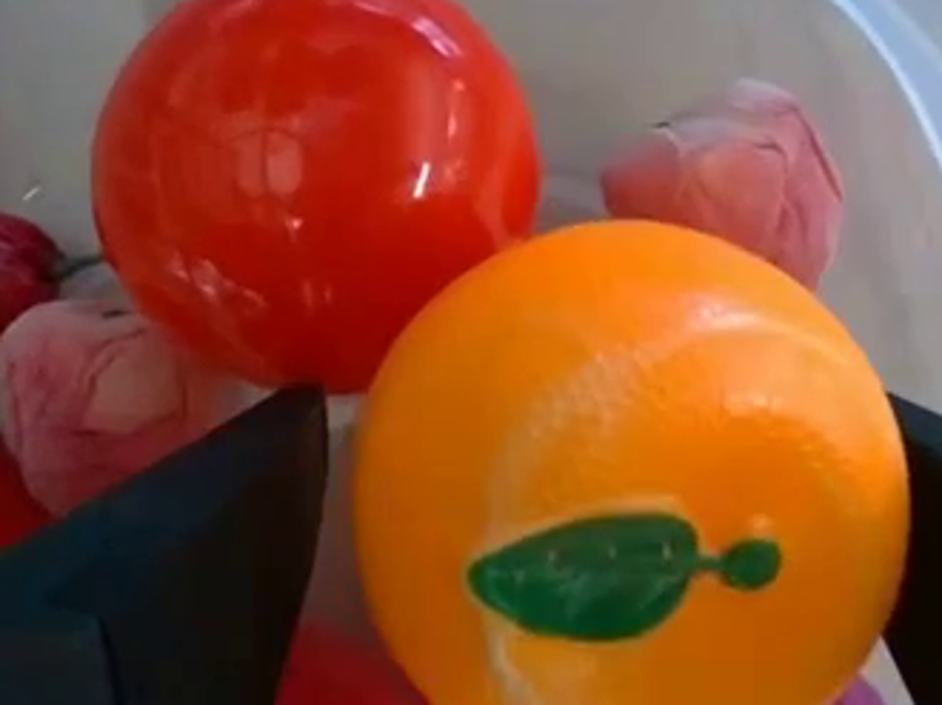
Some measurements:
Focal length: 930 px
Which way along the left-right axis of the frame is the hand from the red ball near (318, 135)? right
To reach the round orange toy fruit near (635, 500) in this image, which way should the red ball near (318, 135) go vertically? down
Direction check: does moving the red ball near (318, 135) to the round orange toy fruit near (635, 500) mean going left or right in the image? right
